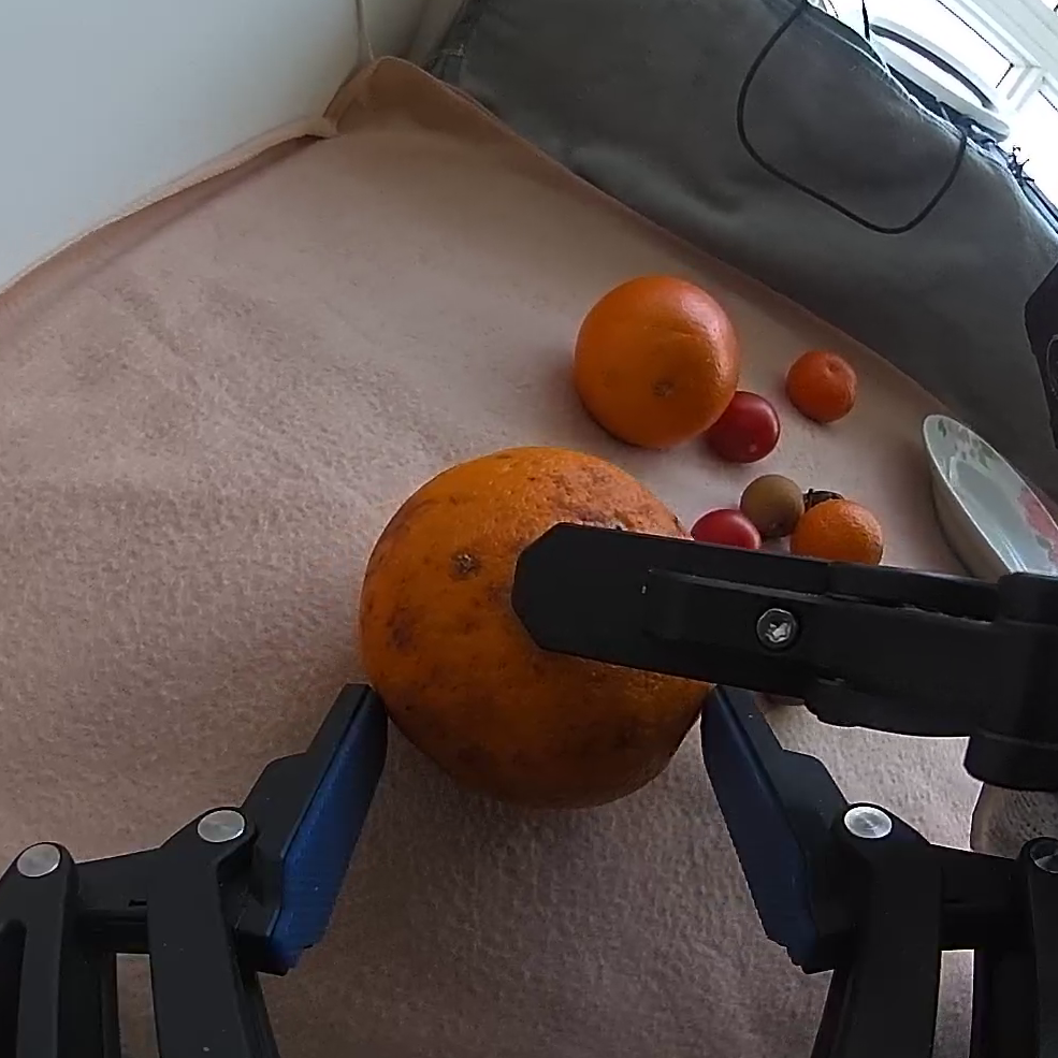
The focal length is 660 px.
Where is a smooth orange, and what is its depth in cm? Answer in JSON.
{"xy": [655, 350], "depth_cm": 21.7}
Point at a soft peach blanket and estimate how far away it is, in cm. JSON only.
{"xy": [59, 592], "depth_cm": 11.7}
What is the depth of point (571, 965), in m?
0.118
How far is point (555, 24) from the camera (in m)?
0.335
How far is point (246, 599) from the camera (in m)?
0.139
